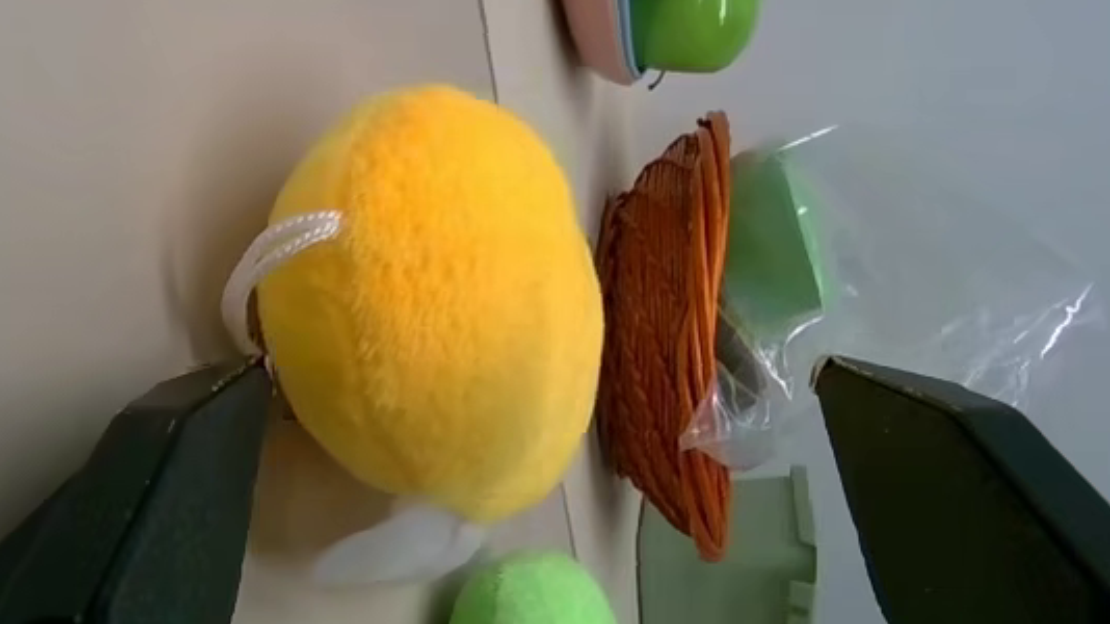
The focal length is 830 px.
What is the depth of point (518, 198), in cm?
11.3
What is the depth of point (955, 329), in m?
0.435
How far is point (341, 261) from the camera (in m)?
0.099
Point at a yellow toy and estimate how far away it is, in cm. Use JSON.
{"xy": [423, 271], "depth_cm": 10.3}
